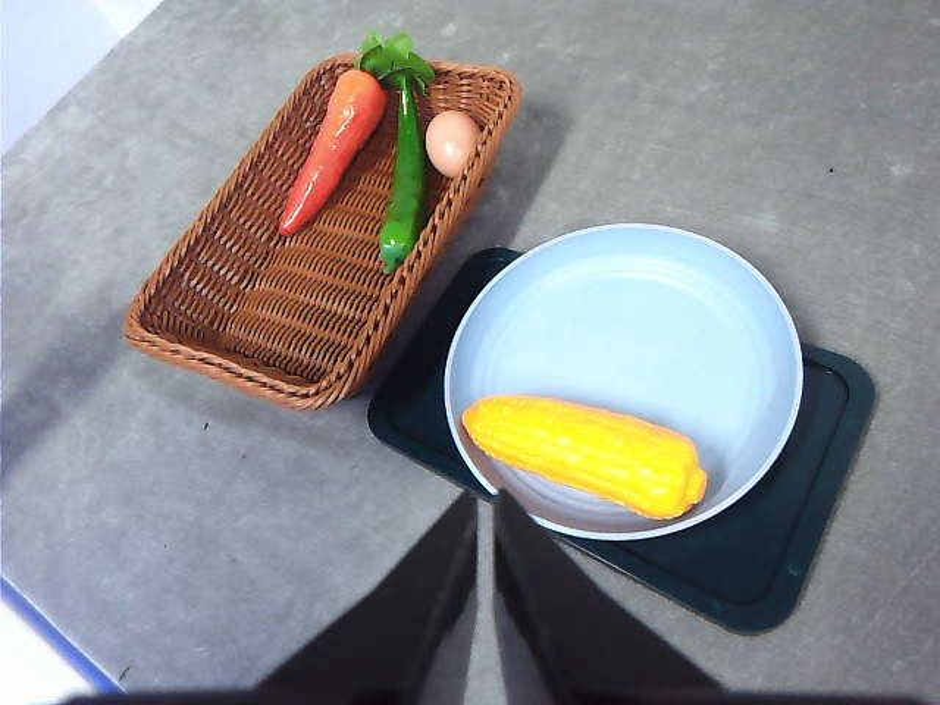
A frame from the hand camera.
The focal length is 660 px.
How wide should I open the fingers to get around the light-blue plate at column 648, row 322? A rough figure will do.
I'd say 19 cm.
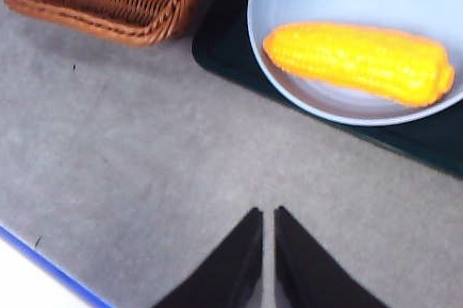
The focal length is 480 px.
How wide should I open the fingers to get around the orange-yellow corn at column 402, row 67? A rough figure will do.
I'd say 4 cm.
